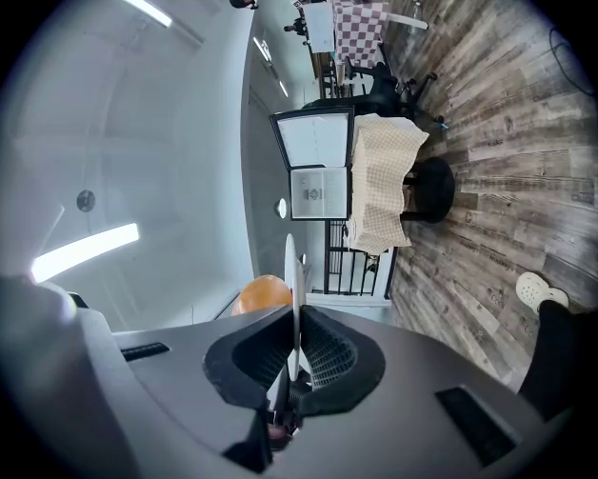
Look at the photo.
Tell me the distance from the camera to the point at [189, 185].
2.10 meters
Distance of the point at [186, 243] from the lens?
2.41 meters
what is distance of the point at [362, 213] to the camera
0.75 meters
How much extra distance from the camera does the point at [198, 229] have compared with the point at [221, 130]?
0.55 meters
